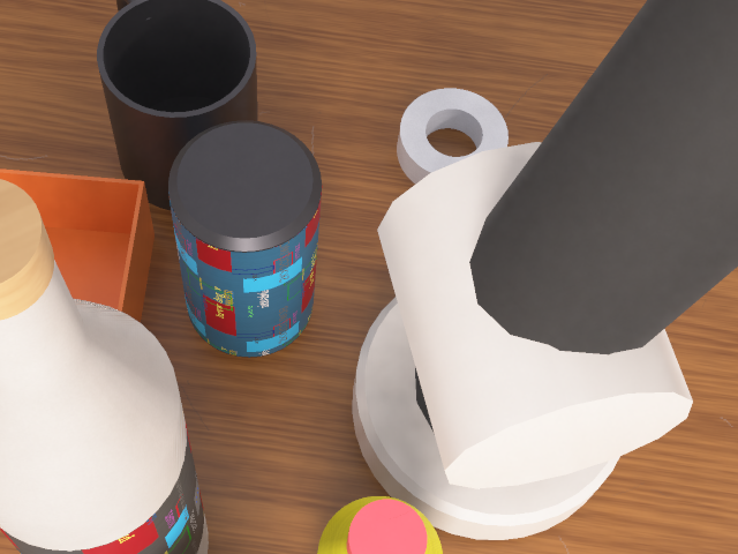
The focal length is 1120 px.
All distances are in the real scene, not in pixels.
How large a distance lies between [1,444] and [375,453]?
0.231m

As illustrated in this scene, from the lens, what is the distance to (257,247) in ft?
1.526

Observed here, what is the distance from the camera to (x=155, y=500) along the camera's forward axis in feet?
1.217

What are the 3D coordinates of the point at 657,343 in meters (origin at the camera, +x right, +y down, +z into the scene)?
(0.110, 0.025, 0.429)

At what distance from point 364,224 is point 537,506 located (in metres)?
0.184

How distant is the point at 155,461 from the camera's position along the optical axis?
0.349m

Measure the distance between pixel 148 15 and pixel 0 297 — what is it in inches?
13.46

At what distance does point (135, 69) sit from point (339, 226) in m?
0.138

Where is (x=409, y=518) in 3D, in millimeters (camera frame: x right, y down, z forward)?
(16, 93, 428)

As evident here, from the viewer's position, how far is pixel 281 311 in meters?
0.528

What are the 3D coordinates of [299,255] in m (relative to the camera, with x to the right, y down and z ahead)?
(-0.031, -0.009, 0.491)

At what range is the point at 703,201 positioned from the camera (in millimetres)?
328

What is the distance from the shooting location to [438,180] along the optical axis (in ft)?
1.477

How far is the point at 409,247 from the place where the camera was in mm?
455

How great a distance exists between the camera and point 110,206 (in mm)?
569

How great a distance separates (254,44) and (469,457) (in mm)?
239

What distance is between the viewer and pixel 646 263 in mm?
358

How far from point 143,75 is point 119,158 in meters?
0.047
